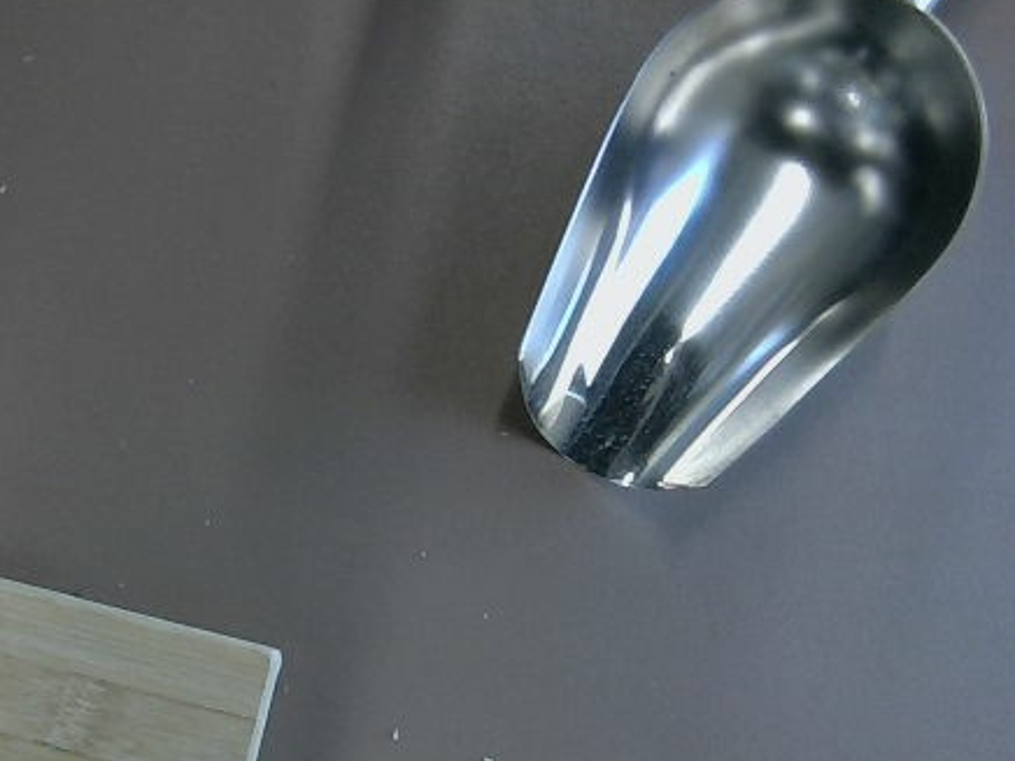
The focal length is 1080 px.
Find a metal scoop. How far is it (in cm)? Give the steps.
Pixel: (783, 173)
Endpoints: (633, 87), (869, 323)
Size in the image = √((869 − 633)² + (323 − 87)²) = 334 px
Physical size ≈ 9.5 cm
Distance = focal length × physical size ÷ size in the image = 1080 × 9.5 ÷ 334 = 30.7 cm
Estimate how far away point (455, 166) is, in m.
0.337
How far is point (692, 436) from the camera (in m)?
0.316
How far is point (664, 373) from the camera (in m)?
0.314
